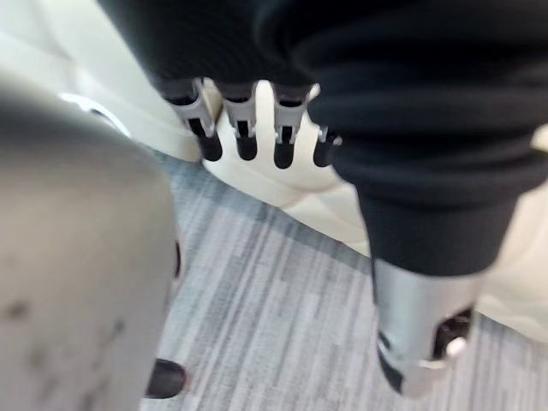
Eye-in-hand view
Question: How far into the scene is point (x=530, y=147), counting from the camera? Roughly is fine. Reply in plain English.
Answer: The camera is 63 millimetres from point (x=530, y=147).

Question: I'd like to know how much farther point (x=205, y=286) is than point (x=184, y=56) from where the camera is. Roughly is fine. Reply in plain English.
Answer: Approximately 486 millimetres.

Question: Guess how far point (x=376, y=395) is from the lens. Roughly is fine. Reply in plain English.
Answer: 707 millimetres, roughly.

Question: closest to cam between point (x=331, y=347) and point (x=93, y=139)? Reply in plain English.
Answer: It's point (x=93, y=139).

